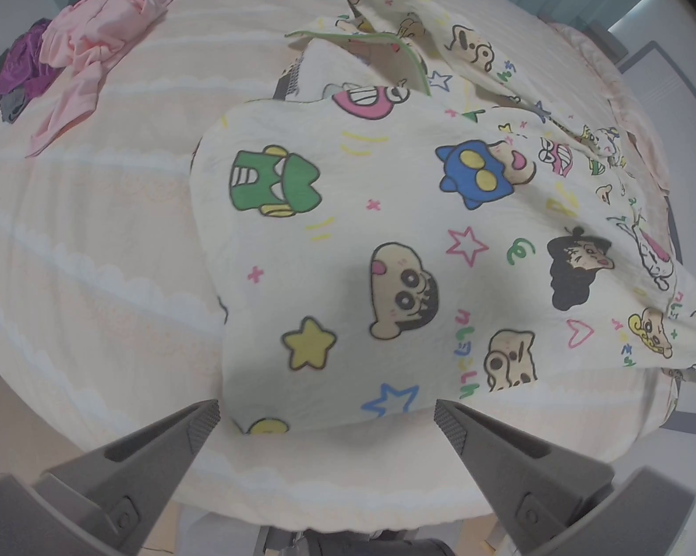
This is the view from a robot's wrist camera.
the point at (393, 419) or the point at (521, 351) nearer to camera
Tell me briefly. The point at (393, 419) is the nearer one.
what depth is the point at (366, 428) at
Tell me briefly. Approximately 0.090 m.
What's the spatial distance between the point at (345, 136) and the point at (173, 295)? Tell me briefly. It's about 0.117 m.
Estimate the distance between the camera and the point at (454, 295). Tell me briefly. 0.109 m or so.
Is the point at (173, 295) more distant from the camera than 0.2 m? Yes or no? No.
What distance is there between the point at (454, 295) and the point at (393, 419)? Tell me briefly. 0.066 m
